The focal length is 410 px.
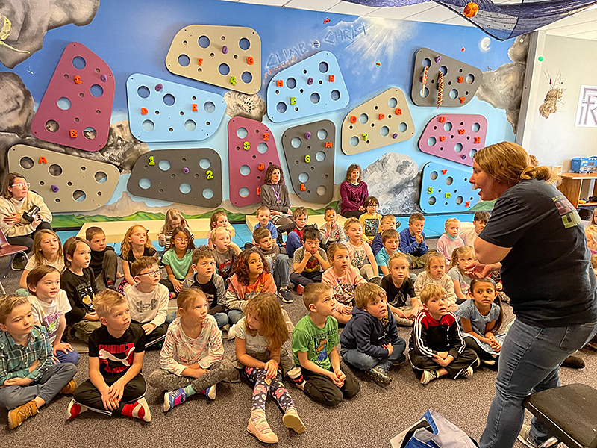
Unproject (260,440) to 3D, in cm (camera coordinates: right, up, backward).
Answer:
(-18, -106, -203)

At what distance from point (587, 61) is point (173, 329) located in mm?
7842

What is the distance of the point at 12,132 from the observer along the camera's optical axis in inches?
189

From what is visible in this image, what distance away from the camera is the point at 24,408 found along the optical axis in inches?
83.1

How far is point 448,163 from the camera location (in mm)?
6574

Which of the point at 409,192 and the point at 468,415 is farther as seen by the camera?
the point at 409,192

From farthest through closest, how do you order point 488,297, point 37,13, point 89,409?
point 37,13 > point 488,297 > point 89,409

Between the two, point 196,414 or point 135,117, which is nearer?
point 196,414

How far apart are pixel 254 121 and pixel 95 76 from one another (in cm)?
196

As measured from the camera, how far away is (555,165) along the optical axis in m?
7.12

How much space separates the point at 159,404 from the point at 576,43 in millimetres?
7936

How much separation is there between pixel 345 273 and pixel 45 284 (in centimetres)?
206

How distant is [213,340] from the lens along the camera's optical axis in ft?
7.79

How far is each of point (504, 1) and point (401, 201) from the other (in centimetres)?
290

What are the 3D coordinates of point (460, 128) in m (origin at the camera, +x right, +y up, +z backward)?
(2.54, 1.49, -6.51)

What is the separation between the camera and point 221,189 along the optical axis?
5645 millimetres

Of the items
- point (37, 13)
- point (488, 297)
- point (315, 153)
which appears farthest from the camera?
point (315, 153)

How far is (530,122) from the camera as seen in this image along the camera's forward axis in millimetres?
6742

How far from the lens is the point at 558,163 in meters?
7.13

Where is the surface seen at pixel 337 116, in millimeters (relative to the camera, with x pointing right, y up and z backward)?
(559, 1528, -5918)

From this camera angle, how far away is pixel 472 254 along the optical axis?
10.9 ft

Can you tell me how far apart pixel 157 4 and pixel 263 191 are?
8.41 ft
